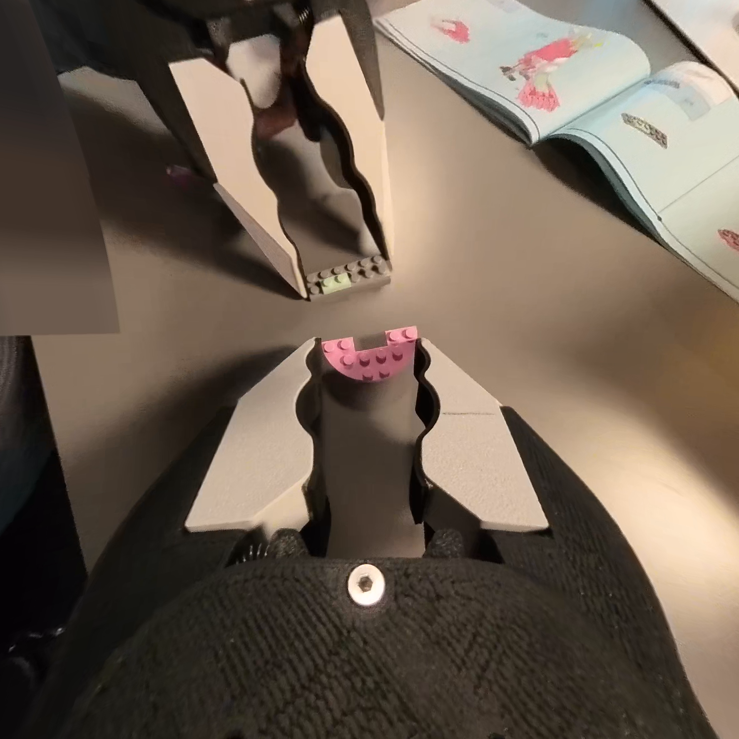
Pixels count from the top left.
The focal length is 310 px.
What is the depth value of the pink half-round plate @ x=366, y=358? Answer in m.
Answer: 0.149
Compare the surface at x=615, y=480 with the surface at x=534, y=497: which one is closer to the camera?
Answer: surface at x=534, y=497
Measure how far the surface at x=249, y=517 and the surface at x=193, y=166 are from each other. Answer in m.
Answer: 0.247
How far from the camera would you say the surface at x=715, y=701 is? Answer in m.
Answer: 0.114
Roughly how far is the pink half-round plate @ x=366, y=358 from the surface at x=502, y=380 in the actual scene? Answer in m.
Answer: 0.071
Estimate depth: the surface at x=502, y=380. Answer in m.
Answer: 0.159
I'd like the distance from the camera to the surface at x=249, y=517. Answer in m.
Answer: 0.064
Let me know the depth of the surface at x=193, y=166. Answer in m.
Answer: 0.214
